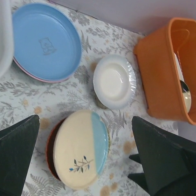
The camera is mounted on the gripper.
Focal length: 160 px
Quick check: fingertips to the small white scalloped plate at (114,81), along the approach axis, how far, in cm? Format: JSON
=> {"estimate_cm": 32.2}
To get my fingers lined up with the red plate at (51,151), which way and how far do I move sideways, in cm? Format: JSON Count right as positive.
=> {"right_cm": -8.2}
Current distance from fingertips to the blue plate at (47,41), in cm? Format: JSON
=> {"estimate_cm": 34.2}
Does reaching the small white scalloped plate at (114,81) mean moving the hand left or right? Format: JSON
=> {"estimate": "right"}
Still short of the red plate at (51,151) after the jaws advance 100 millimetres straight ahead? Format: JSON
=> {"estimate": false}
